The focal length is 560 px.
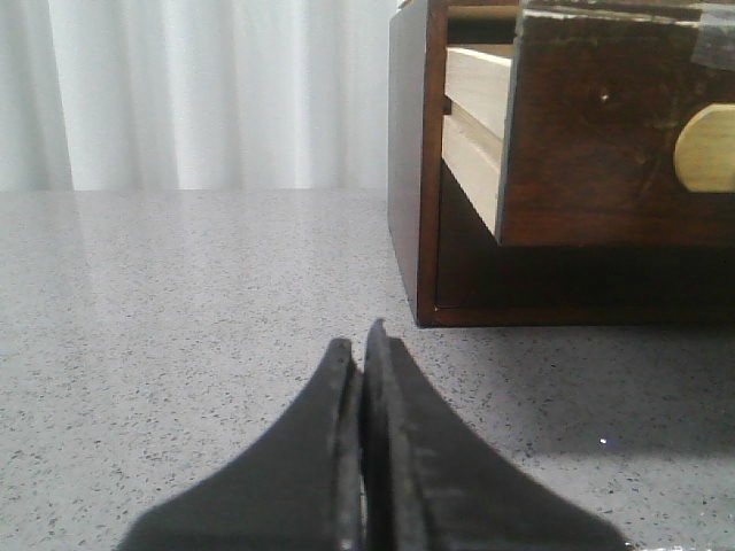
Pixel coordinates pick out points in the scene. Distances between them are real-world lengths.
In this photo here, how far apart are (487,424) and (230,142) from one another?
604 millimetres

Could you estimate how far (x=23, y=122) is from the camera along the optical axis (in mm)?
761

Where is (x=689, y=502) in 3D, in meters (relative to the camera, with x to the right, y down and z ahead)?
(0.132, 0.103, 0.233)

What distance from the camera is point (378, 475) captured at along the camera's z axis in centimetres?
9.0

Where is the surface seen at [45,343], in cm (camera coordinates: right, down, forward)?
(-20.8, 6.0, 36.5)

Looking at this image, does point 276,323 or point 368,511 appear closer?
point 368,511

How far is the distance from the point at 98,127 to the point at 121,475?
63.1 cm

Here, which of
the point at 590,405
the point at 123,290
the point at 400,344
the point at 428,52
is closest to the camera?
the point at 400,344

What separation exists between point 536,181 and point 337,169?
62.6 centimetres

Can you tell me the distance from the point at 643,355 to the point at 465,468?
31.9 cm

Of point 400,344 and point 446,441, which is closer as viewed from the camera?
point 446,441

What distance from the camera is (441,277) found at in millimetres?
369

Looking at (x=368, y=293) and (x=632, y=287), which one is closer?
(x=632, y=287)

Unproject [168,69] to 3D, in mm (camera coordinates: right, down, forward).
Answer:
(-261, -236, 740)

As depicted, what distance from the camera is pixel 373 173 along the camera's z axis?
0.809 m

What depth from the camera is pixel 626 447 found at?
26.6 centimetres

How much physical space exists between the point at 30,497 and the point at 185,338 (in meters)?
0.142

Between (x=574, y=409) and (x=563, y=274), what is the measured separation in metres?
0.104

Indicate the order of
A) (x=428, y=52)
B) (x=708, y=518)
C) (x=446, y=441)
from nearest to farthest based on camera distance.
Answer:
(x=446, y=441) → (x=708, y=518) → (x=428, y=52)

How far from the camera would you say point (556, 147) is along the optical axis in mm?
188

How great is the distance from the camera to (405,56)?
41.6 centimetres

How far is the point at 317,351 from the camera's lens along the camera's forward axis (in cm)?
35.1

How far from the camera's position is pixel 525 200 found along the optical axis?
194 millimetres
